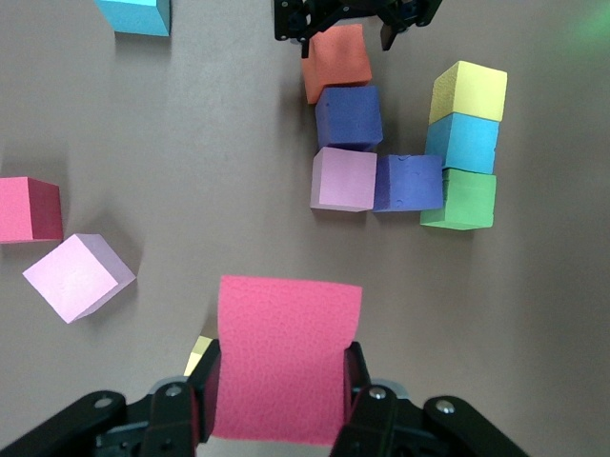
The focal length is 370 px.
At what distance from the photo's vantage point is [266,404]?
0.14 metres

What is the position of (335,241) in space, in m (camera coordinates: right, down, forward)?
(0.033, 0.010, 0.450)

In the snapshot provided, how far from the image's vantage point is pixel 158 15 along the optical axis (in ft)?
1.25

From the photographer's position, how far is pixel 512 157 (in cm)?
48.7

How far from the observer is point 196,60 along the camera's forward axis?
42.6cm

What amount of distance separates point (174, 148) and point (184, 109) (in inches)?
1.80

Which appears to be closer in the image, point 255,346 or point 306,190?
point 255,346

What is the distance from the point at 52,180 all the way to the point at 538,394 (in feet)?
2.15

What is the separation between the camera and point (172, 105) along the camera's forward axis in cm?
42.2

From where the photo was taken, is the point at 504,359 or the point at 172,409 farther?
the point at 504,359

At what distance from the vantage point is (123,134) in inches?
16.29

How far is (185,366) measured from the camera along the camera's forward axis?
423mm

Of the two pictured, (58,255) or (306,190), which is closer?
(58,255)

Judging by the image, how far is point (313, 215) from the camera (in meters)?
0.45

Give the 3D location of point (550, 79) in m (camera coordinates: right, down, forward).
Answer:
(0.329, -0.208, 0.496)

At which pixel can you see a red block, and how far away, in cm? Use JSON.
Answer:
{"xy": [284, 360], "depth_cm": 14.6}

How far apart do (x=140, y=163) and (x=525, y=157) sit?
0.49 meters
